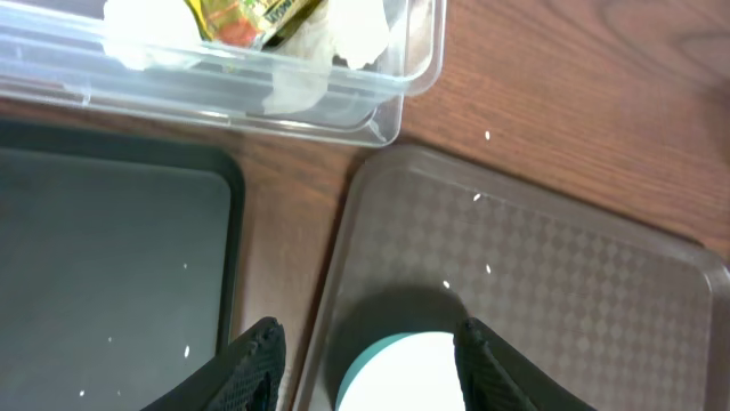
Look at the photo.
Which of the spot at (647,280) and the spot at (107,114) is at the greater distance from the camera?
the spot at (647,280)
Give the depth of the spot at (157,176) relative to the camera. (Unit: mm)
234 mm
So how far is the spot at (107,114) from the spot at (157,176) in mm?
50 mm
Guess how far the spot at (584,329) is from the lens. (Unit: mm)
323 mm
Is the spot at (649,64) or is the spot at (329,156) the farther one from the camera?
the spot at (649,64)
